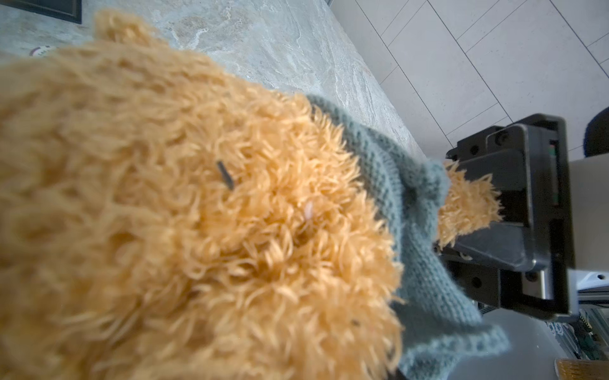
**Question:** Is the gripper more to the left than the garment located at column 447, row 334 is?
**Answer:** yep

